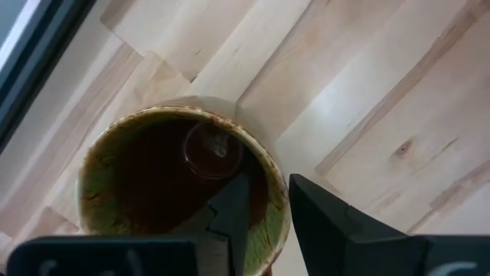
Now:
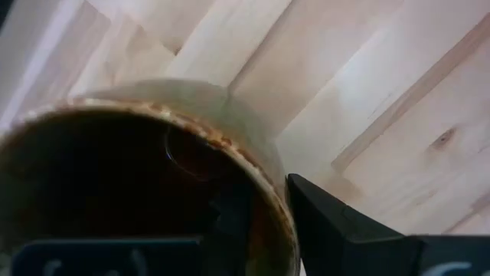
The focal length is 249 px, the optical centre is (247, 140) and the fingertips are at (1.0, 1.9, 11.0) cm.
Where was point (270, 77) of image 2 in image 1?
[268, 96]
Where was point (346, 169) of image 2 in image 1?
[327, 173]
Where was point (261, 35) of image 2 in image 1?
[262, 63]
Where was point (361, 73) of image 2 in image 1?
[338, 95]
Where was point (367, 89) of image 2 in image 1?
[342, 107]
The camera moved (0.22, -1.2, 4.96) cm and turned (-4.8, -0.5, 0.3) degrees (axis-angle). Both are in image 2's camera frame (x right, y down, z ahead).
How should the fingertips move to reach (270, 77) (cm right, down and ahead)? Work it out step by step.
Match in image 1: (268, 96)
Lens distortion: small
Without the rotation = (268, 96) rotated by (4.8, 0.5, -0.3) degrees = (270, 74)
Shift in y = 74 − 77 = -3 px, too small to triangulate
Depth ≈ 19.4 cm
Right of the camera = (x − centre x) × depth / focal length = (270 − 247) × 19.4 / 249 = 1.8 cm
Down from the camera = (y − centre y) × depth / focal length = (77 − 140) × 19.4 / 249 = -4.9 cm
Offset = (right, down, depth) − fingertips = (1.8, -4.9, 19.4) − (1.0, 1.9, 11.0) = (0.8, -6.8, 8.4) cm
Would the fingertips close on that exact spot? no
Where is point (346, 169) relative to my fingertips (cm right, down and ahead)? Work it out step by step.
Match in image 1: (327, 173)
Lens distortion: small
Without the rotation = (327, 173) rotated by (4.8, 0.5, -0.3) degrees = (329, 152)
Shift in x = 329 − 346 = -17 px
Pixels from centre = 329 − 247 = 82 px
Depth = (focal length × move right − pixels from centre × move ahead) / shift = (249 × 0.22 − 82 × 4.96) / (-17) = (54.78 − 406.72) / (-17) = -351.94 / (-17) = 20.7 cm
Right of the camera = (x − centre x) × depth / focal length = (346 − 247) × 20.7 / 249 = 8.2 cm
Down from the camera = (y − centre y) × depth / focal length = (169 − 140) × 20.7 / 249 = 2.4 cm
Offset = (right, down, depth) − fingertips = (8.2, 2.4, 20.7) − (1.0, 1.9, 11.0) = (7.2, 0.5, 9.7) cm
Would the fingertips close on that exact spot? no
